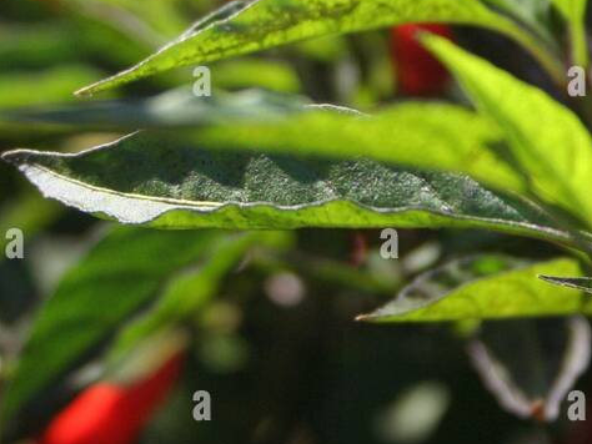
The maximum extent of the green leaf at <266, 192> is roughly 52 millimetres.
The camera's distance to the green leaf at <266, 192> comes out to 206 millimetres.
